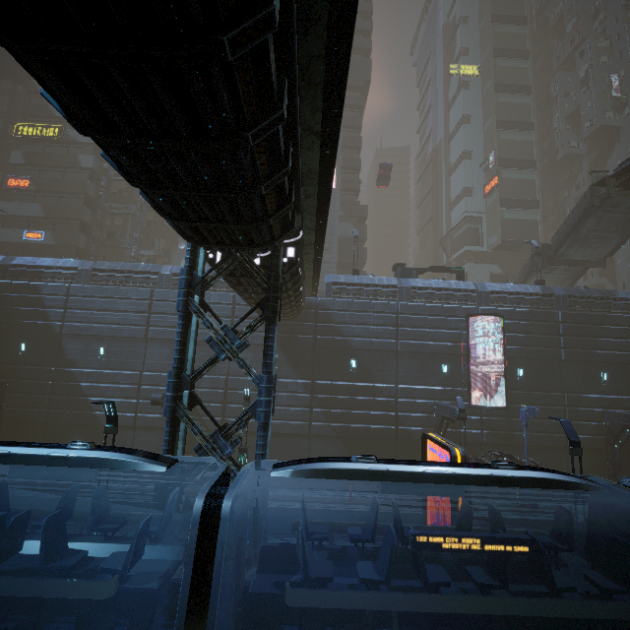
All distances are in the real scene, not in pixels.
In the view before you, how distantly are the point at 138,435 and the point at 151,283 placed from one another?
10.8m

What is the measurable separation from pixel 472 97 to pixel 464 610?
6206cm

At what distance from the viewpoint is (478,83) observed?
49094 millimetres

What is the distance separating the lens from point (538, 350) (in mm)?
22922

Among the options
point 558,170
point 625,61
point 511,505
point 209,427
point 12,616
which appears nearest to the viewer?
point 12,616

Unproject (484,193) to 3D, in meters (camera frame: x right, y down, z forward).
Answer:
(24.80, -17.75, 46.00)

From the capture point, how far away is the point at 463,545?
4.96 meters

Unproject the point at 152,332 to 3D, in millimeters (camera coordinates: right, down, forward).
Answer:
(-11621, 1229, 22469)

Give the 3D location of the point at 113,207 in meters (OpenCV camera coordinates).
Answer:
(-22.67, -12.14, 35.47)

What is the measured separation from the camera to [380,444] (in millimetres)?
21859

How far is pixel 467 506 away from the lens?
21.9 ft

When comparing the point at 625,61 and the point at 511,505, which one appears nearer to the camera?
the point at 511,505

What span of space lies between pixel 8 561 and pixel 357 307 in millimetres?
20042

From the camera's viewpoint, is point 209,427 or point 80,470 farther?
point 209,427

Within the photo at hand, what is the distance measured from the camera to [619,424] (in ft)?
69.1

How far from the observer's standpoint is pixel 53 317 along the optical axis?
73.7 ft

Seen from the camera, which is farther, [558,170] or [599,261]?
[558,170]

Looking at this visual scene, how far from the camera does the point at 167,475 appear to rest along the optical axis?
8.62 metres

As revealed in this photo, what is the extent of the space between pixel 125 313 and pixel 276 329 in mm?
18067

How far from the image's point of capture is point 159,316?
892 inches

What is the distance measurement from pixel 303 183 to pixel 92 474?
8.86 metres

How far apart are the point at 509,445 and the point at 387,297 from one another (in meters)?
13.4

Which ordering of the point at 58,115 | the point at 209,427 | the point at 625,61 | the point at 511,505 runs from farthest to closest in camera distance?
the point at 625,61, the point at 58,115, the point at 209,427, the point at 511,505
